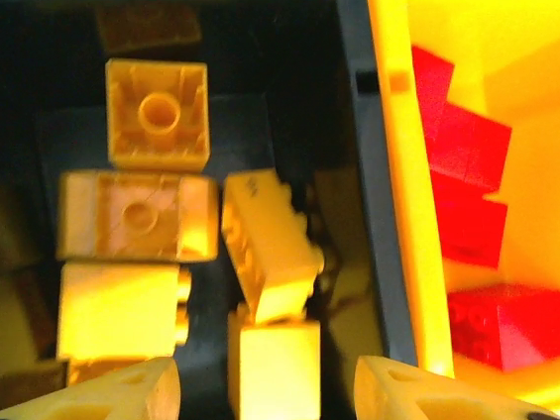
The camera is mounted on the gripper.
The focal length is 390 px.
Which way, right or left, should the view swing so the shot moves off the red lego located at (507,326) and onto the yellow brick located at (274,359)? Answer: left
If the image were rotated 90 degrees clockwise, would the red lego located at (507,326) be above or below the yellow lego located at (117,215)? Answer: below
If a reach ended at the yellow brick located at (274,359) instead of the yellow lego located at (117,215), which way must the arm go to fix it, left or right? Answer: left
